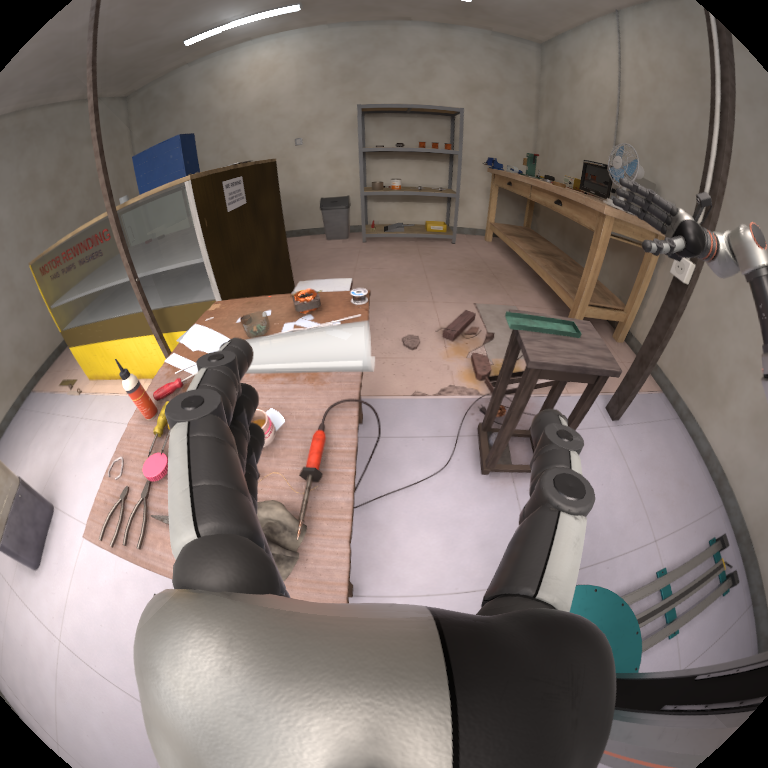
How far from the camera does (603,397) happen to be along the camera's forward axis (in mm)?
1275

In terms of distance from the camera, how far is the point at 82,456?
3.260 ft

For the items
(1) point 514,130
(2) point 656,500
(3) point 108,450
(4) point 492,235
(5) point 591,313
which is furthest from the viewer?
(4) point 492,235

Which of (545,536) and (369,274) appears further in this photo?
(369,274)

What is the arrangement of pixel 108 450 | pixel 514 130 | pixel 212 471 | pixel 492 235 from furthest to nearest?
pixel 492 235 → pixel 514 130 → pixel 108 450 → pixel 212 471

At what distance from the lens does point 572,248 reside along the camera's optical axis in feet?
7.210

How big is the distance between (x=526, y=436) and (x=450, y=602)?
71.3 centimetres

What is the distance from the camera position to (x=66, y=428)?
1114 millimetres

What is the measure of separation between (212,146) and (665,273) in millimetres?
4491

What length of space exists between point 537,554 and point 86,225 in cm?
176.6

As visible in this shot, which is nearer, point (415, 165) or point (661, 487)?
point (661, 487)

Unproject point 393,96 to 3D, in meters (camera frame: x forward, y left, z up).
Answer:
(2.093, -0.100, 3.023)

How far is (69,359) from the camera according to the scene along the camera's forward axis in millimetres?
1664

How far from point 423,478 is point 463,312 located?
111.0cm

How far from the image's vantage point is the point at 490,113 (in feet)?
7.052

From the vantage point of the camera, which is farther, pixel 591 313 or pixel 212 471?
pixel 591 313

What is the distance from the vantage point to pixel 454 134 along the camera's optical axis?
2382 mm

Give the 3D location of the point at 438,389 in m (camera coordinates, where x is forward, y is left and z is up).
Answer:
(1.340, -0.248, -0.025)

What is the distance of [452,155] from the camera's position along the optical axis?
2.554 metres

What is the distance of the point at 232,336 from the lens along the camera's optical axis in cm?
77.2

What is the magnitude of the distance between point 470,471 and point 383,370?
2.117 ft

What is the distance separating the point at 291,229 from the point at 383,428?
3.105 metres

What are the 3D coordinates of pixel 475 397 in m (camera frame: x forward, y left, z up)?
(1.300, -0.413, -0.061)
